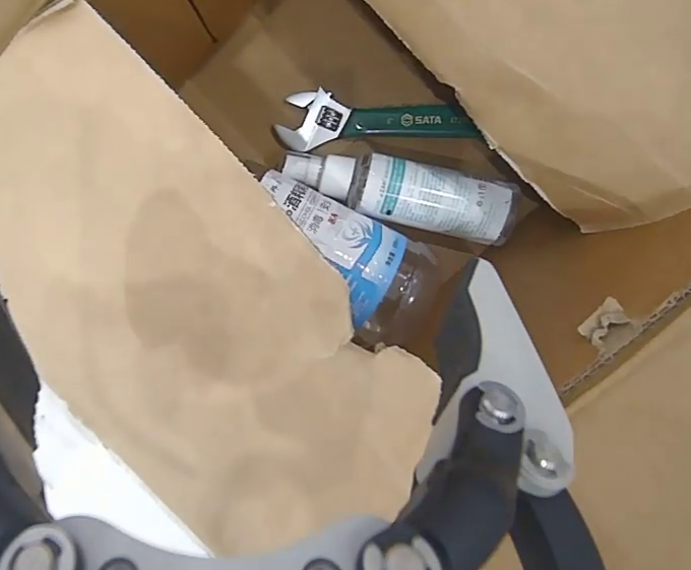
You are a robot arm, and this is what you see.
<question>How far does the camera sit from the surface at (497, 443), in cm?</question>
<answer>I'd estimate 8.6 cm.</answer>
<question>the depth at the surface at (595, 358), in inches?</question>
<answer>Close to 8.0 in.</answer>
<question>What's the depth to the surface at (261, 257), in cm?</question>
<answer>Its depth is about 18.0 cm.</answer>
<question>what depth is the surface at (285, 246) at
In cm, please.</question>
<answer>Roughly 17.9 cm from the viewpoint.</answer>
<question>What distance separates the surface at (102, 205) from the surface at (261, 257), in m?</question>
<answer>About 0.065 m.</answer>
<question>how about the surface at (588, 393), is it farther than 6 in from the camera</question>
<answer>yes</answer>
